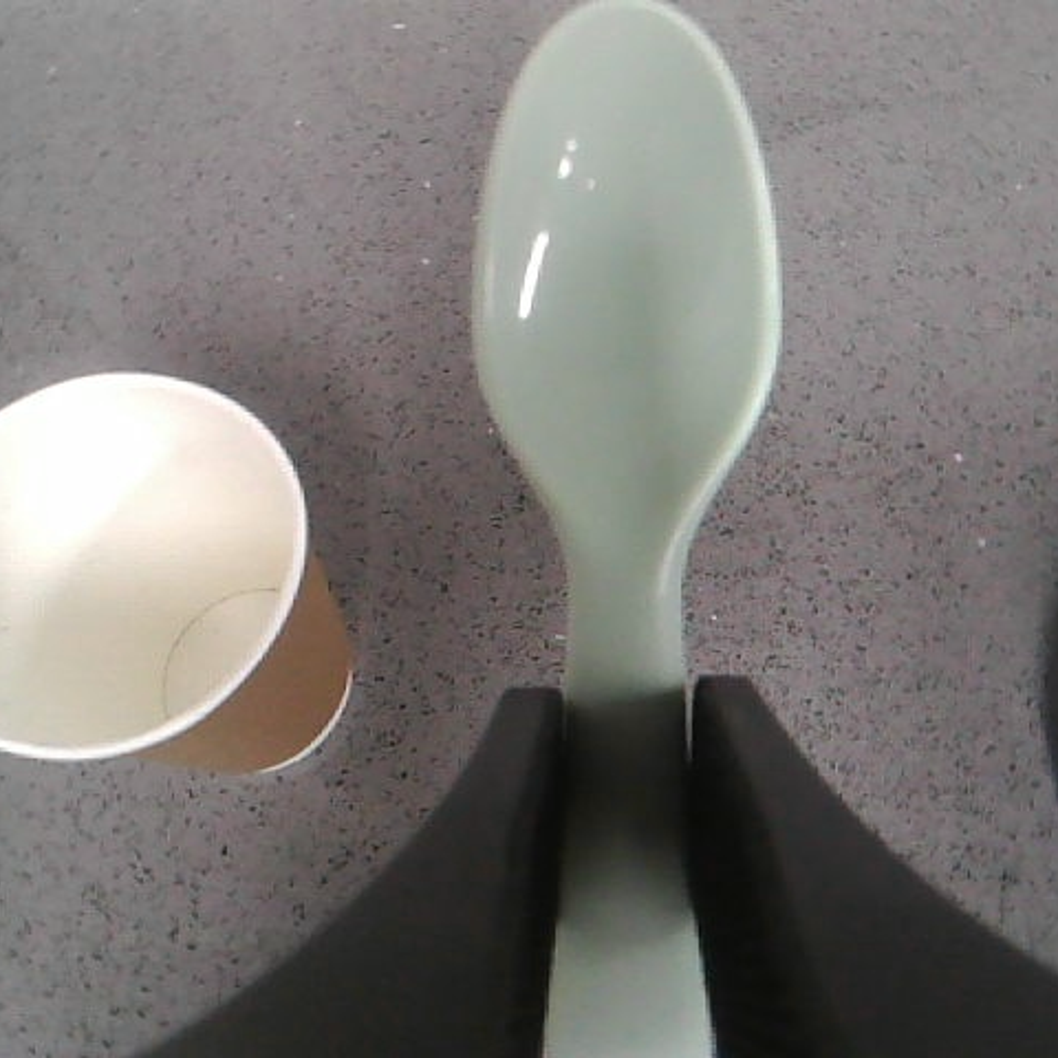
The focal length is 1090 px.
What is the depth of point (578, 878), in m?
0.113
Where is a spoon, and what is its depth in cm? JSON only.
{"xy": [624, 252], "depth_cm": 15.9}
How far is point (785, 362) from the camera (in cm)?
40.8
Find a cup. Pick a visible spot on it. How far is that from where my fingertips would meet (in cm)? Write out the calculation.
Where the fingertips would meet: pixel (622, 751), depth ≈ 12.0 cm
Cup: pixel (139, 605), depth ≈ 31.4 cm
Forward = object depth - fingertip depth = 31.4 - 12.0 = 19.4 cm
Right of the fingertips ≈ -13.8 cm
Down from the fingertips ≈ 0.6 cm
Straight-line distance = √(forward² + right² + down²) = √(19.4² + (-13.8)² + 0.6²) = 23.8 cm
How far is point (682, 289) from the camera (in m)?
0.156
